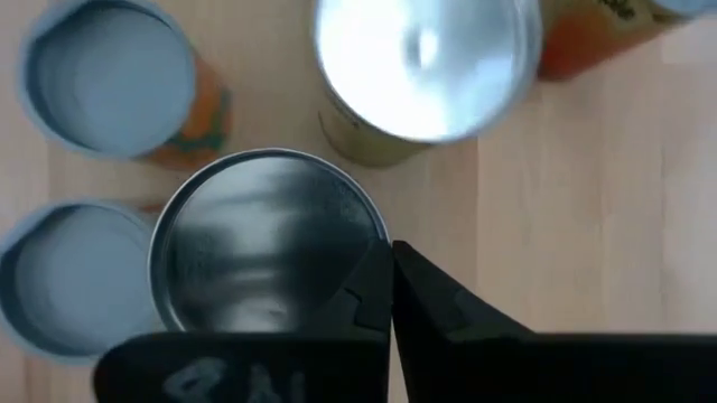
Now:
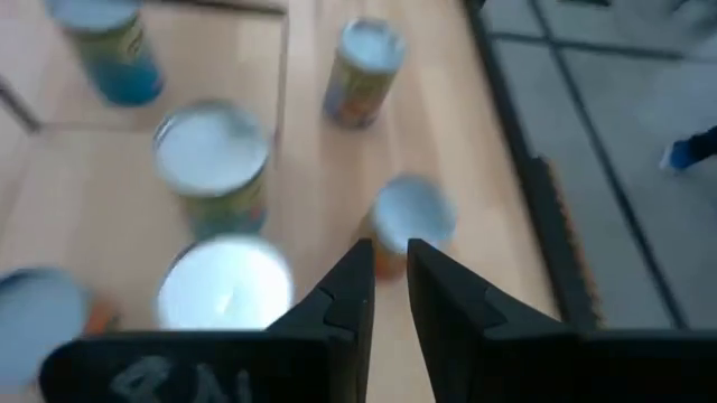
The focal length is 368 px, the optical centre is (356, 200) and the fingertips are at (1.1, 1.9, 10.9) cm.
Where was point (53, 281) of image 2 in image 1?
[154, 21]
